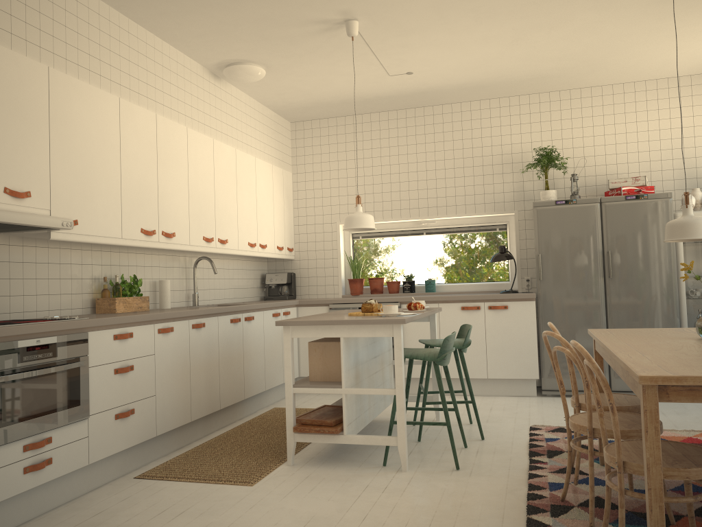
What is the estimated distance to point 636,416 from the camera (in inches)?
110

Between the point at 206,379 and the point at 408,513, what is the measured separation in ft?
6.75

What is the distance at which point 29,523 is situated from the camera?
2856mm

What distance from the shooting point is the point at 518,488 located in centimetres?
309

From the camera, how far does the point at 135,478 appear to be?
3.48 metres

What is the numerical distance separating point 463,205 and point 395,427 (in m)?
2.60

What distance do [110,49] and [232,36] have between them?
2.96ft

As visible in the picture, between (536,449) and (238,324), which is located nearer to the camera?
(536,449)

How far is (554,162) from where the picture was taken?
567 centimetres

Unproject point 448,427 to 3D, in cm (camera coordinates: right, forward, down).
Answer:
(55, 347, 96)

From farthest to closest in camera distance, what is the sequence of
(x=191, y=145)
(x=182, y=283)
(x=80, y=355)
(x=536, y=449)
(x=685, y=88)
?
(x=685, y=88), (x=182, y=283), (x=191, y=145), (x=536, y=449), (x=80, y=355)

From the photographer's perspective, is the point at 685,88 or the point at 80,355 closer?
the point at 80,355

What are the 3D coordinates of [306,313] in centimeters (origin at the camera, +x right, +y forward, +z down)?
(-45, 607, 54)

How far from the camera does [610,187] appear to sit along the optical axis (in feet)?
17.9

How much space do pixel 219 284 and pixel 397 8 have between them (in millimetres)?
2977

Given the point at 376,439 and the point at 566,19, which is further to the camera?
the point at 566,19

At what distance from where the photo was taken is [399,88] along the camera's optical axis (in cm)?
575

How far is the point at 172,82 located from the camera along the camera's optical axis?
4.54 meters

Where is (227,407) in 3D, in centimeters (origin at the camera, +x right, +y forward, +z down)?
(-97, 475, 116)

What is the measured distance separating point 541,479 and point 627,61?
378cm

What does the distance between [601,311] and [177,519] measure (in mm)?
3968

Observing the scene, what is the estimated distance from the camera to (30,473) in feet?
9.28

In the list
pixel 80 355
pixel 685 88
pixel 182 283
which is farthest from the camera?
pixel 685 88
